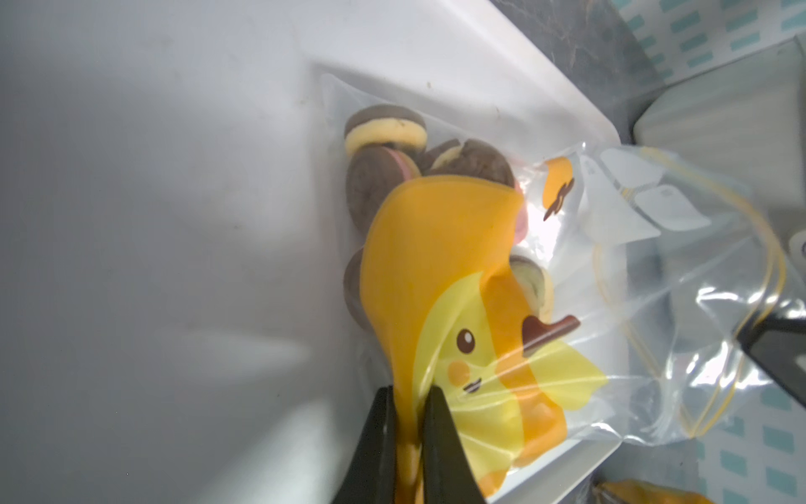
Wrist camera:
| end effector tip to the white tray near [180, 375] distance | 3 inches |
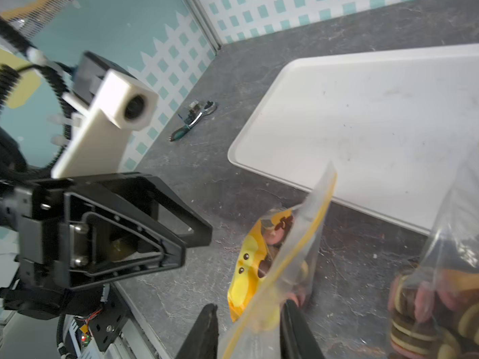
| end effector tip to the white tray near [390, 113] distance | 14 inches |
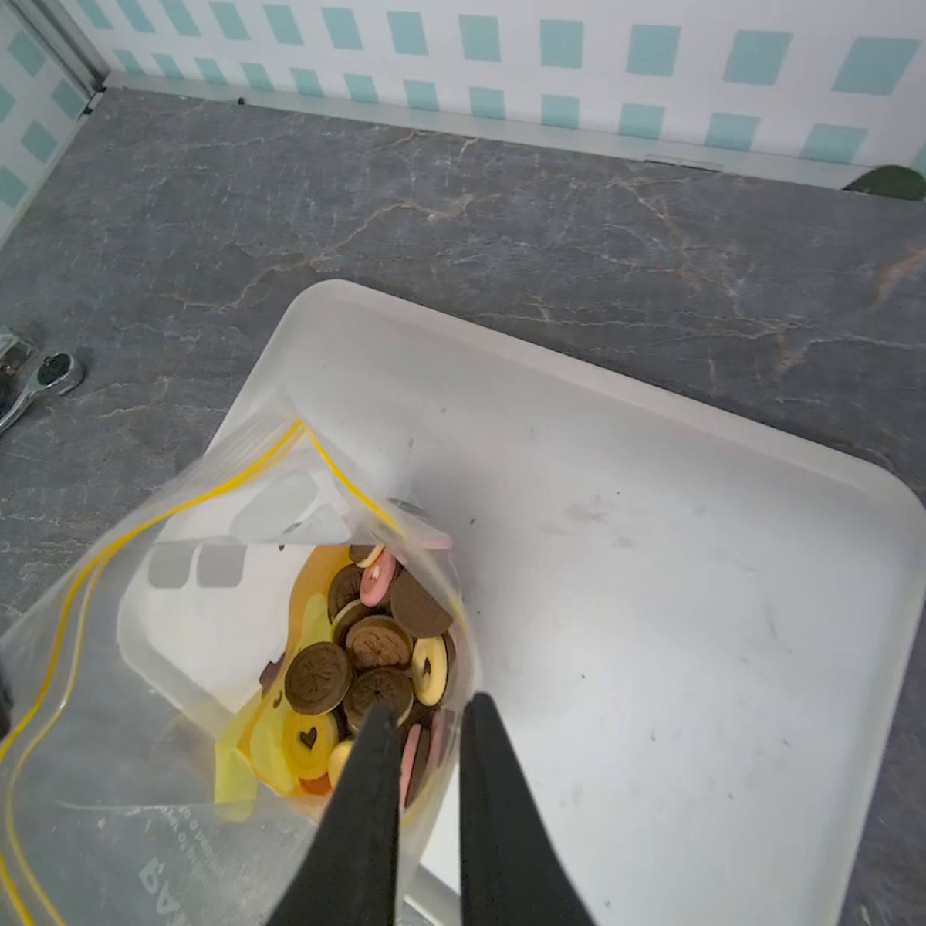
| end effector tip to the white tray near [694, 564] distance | 9 inches |
